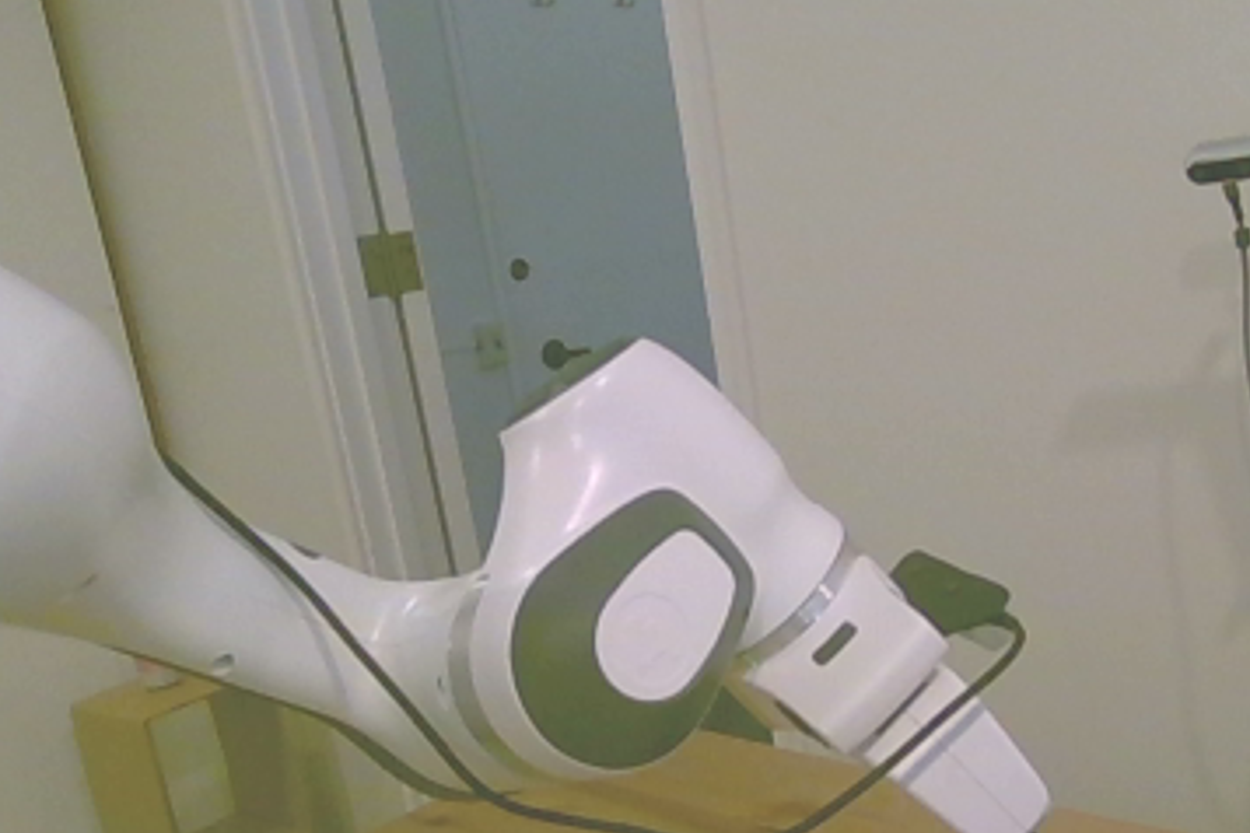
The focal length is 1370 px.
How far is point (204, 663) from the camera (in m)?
0.52
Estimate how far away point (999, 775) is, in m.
0.55
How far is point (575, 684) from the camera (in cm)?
48.6
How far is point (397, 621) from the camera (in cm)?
57.4
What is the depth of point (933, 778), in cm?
54.3
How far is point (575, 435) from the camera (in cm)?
52.7
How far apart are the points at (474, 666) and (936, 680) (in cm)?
18.1
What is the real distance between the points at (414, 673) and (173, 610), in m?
0.09
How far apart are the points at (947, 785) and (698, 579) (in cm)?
12.9
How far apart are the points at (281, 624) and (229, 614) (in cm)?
2.1
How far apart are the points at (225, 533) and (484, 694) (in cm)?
12.4
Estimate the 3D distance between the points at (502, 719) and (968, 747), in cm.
18.1
